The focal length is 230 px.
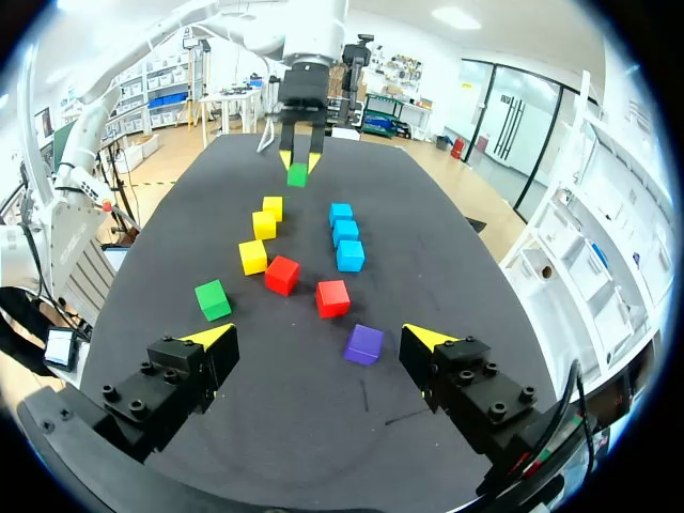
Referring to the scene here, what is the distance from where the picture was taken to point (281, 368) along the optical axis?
0.654 ft

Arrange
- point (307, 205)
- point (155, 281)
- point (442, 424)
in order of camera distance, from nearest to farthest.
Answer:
point (442, 424)
point (155, 281)
point (307, 205)

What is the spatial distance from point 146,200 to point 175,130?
8.434 feet

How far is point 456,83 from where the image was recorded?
3.315 meters

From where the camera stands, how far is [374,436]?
0.156m

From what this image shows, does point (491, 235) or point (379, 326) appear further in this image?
point (491, 235)

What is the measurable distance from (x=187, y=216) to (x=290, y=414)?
0.343m

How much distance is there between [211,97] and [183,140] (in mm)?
1423

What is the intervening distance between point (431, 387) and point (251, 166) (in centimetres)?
54.2

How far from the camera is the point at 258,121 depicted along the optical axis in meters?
3.531

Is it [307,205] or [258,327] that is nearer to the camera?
[258,327]

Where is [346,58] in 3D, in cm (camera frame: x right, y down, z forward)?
(21.1, -211.5, 182.6)

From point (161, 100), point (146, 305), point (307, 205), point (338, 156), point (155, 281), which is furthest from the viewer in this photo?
point (161, 100)

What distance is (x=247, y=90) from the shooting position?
6.547ft

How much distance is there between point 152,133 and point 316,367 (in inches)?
206.02

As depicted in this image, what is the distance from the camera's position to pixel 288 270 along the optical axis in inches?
9.96

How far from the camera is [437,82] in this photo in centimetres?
339.2

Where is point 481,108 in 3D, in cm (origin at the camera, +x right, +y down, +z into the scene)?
(295.9, -271.4, 294.9)

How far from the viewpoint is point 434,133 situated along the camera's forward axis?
418.5 cm

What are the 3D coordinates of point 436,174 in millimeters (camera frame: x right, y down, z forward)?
(1543, -1058, 2819)

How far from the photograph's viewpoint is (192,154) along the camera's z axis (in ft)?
7.586

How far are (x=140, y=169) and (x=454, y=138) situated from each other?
5.646m

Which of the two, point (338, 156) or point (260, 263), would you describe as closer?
point (260, 263)
